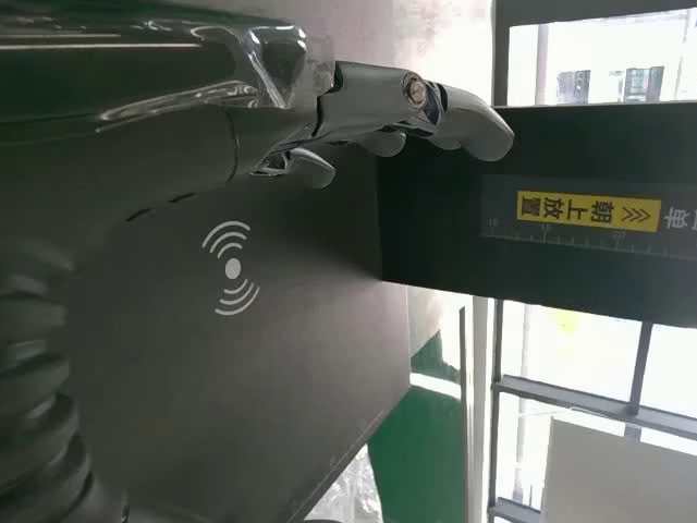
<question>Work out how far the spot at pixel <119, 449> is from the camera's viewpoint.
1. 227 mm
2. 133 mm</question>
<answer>1</answer>
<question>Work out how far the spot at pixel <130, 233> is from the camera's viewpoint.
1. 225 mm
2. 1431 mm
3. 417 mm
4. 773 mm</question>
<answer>1</answer>
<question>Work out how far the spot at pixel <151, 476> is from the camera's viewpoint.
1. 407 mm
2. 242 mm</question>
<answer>2</answer>
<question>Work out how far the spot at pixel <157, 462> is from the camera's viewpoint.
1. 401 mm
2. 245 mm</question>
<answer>2</answer>
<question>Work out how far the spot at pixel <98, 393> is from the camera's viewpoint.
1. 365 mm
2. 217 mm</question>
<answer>2</answer>
